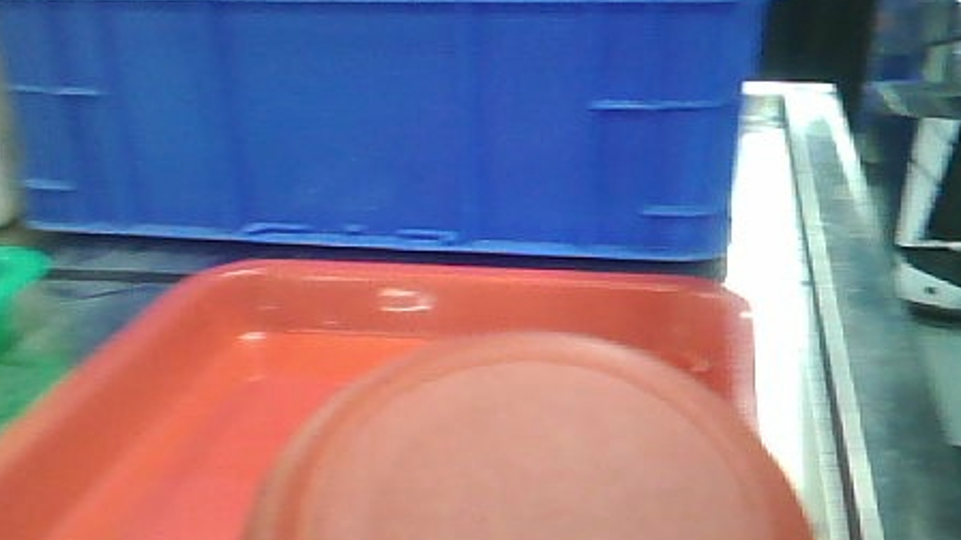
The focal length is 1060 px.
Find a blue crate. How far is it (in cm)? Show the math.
Position in the image: (479, 86)
Edge pixels: (11, 91), (736, 91)
Apparent size = 736 − 11 = 725 px
Real size ≈ 39.2 cm
Distance from the camera = focal length × real size / apparent size = 1060 × 39.2 / 725 = 57.3 cm
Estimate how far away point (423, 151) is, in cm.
56.2
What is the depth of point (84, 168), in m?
0.604
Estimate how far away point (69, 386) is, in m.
0.400
